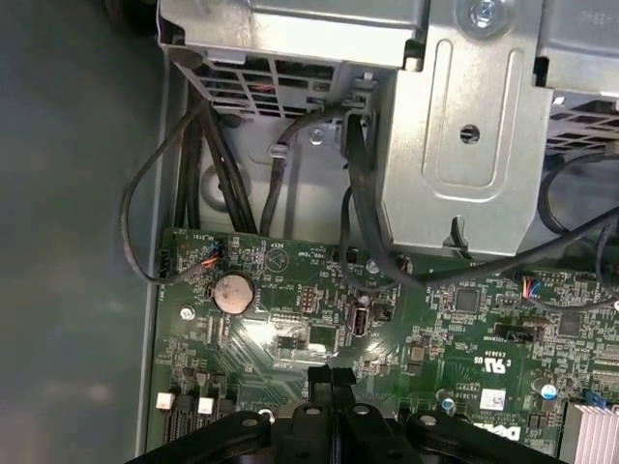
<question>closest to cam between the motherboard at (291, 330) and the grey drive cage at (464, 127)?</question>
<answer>the grey drive cage</answer>
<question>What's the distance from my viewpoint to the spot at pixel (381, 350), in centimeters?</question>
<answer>20.7 cm</answer>
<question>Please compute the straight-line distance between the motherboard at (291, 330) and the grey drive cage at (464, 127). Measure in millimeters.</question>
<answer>135 mm</answer>
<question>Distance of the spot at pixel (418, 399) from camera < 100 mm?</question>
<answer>no</answer>
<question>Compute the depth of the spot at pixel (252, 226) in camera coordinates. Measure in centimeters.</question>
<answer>21.3 cm</answer>
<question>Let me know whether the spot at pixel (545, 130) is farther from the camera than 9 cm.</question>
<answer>yes</answer>
